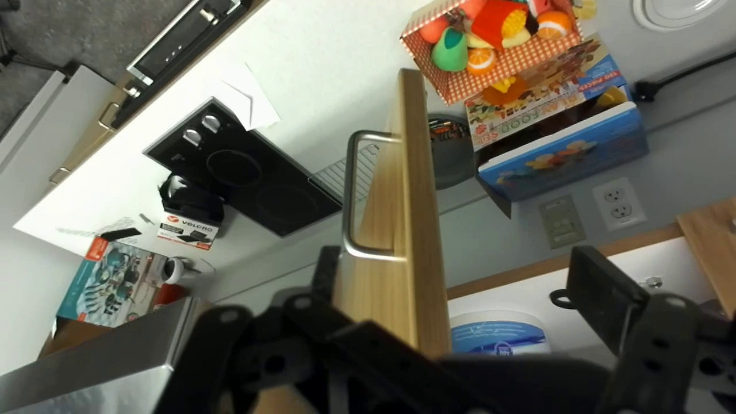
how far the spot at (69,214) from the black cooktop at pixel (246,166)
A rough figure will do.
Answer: 686 mm.
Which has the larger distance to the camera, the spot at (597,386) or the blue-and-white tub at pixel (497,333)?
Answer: The blue-and-white tub at pixel (497,333).
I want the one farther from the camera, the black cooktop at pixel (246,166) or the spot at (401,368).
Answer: The black cooktop at pixel (246,166).
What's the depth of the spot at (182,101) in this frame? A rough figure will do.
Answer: 981 mm.
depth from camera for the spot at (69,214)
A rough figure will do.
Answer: 1361 mm.
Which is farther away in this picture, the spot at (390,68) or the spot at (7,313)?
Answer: The spot at (7,313).
